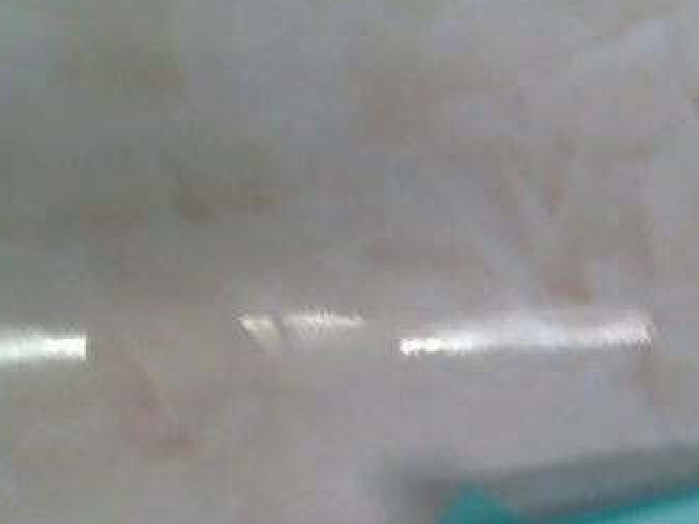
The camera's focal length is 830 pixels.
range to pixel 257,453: 158 mm
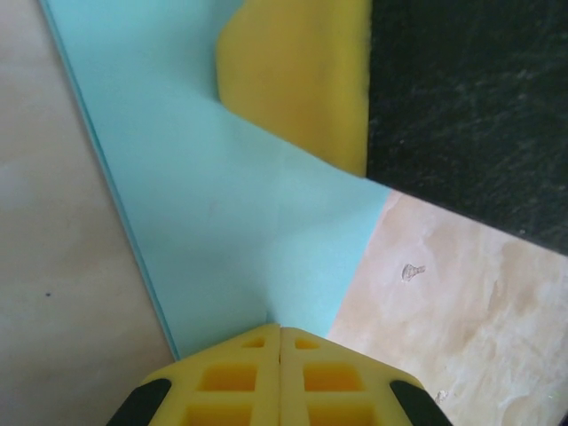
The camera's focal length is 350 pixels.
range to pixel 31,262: 61 mm
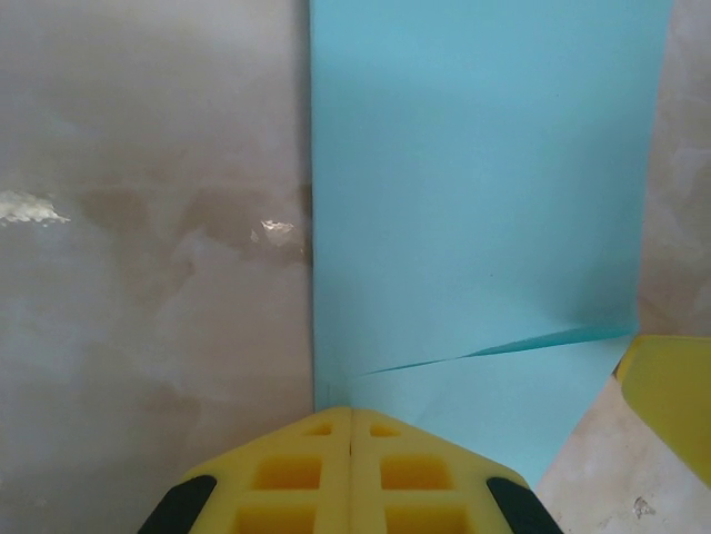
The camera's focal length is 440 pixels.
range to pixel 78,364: 74 mm
